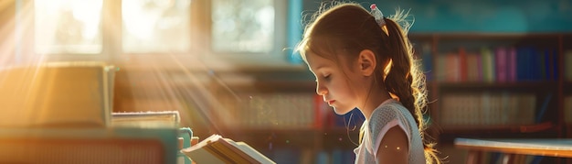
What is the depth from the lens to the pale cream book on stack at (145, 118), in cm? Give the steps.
Opposite edges: (111, 119), (180, 119)
Physical size across the line of sight ~ 18.2 cm
Size in the image = 180 - 111 = 69 px
Focal length ~ 730 px
Depth = focal length * physical size / size in the image = 730 * 18.2 / 69 = 192.6 cm
